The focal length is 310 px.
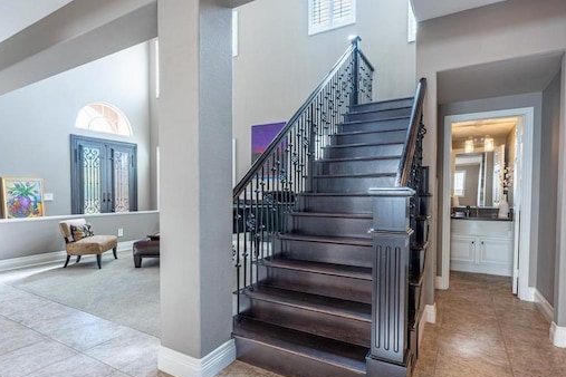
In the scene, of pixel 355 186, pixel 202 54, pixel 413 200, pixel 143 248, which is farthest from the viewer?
pixel 143 248

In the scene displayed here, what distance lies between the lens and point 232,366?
212 cm

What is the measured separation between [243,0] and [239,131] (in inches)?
194

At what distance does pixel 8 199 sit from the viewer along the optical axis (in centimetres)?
596

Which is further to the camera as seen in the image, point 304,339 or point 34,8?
point 34,8

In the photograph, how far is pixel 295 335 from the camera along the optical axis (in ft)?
6.95

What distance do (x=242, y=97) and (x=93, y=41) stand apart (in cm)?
448

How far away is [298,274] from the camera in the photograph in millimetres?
2514

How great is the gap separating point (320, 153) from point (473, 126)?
2516mm

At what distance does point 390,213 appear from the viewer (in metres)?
1.59

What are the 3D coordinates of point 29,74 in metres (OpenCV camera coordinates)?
(-2.75, -1.24, 3.44)

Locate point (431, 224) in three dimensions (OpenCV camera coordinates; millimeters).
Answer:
(1450, 358, 3035)

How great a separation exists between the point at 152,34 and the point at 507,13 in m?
2.89

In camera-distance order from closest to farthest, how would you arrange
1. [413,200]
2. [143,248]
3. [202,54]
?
[202,54] → [413,200] → [143,248]

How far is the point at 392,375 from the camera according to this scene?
1.53 metres

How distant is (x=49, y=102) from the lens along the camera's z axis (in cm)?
663

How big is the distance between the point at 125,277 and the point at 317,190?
309cm

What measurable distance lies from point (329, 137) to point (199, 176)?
8.40 ft

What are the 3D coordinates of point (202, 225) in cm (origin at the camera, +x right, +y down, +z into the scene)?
(-50, 24, 194)

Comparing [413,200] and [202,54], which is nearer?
[202,54]

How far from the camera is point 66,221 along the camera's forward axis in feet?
17.1

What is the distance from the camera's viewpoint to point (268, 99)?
6694 mm
